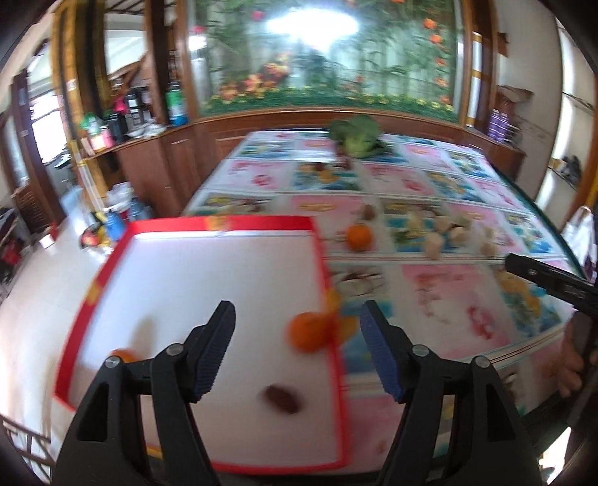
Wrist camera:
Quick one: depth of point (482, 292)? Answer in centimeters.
Point (482, 292) sits about 20.8 centimeters away.
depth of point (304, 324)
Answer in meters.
Depth: 0.166 meters.
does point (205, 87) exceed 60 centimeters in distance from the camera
yes
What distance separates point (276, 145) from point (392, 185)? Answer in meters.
0.321 meters or so.
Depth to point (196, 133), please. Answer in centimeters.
Looks like 122.8 centimeters.
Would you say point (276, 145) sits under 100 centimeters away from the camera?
yes
